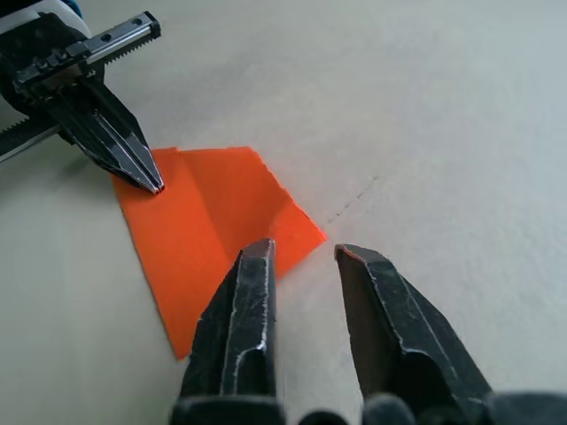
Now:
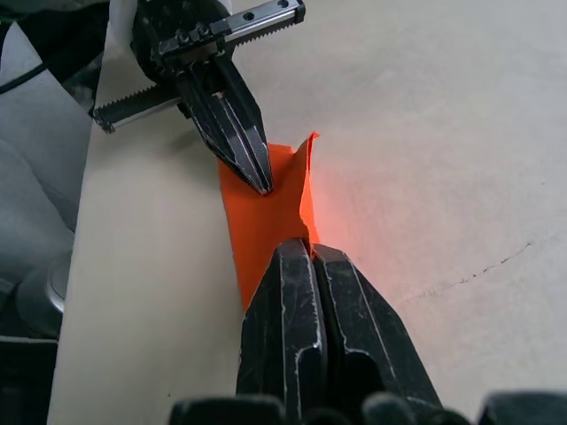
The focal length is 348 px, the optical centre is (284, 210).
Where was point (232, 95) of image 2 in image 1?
[106, 110]
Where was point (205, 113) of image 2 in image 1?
[84, 133]
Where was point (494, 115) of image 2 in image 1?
[338, 87]
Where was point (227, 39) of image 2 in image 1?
[89, 61]
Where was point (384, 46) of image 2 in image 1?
[244, 46]
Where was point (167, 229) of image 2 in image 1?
[72, 251]
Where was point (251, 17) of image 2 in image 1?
[108, 38]
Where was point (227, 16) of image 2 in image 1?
[83, 39]
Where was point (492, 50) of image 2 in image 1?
[330, 36]
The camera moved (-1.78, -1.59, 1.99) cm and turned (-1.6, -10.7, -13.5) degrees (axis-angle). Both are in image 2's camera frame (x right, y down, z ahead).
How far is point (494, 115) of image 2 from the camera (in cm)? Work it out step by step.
Same point in image 1: (338, 87)
Lens distortion: small
Corrected for the turn = (338, 87) rotated by (1.6, 10.7, 13.5) degrees = (439, 94)
Shift in x = 439 - 494 = -55 px
Pixels from centre = 439 - 284 = 155 px
Depth = (focal length · move right - pixels from centre · move ahead) / shift = (348 · (-1.78) - 155 · 1.99) / (-55) = (-619.44 - 308.45) / (-55) = -927.89 / (-55) = 16.9 cm
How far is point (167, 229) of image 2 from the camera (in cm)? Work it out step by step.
Same point in image 1: (72, 251)
Lens distortion: small
Corrected for the turn = (72, 251) rotated by (1.6, 10.7, 13.5) degrees = (150, 199)
Shift in y = 199 - 229 = -30 px
Pixels from centre = 199 - 210 = -11 px
Depth = (focal length · move down - pixels from centre · move ahead) / shift = (348 · (-1.59) - (-11) · 1.99) / (-30) = (-553.32 - (-21.89)) / (-30) = -531.43 / (-30) = 17.7 cm
